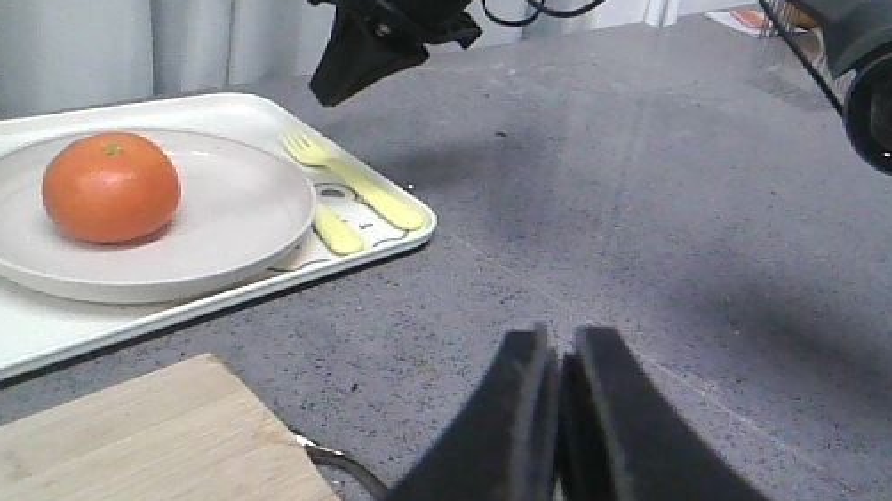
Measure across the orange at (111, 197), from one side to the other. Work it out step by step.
True size ≈ 6.3 cm
Opposite edges: (111, 134), (111, 242)
Size in pixels = 242 - 134 = 108 px
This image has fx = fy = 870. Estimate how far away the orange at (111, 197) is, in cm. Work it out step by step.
Distance = focal length * true size / size in pixels = 870 * 6.3 / 108 = 50.8 cm
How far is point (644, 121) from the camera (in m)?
0.902
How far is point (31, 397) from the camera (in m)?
0.410
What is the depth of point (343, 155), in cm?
66.9
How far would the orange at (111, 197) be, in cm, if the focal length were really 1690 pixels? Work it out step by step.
Distance = focal length * true size / size in pixels = 1690 * 6.3 / 108 = 98.6 cm
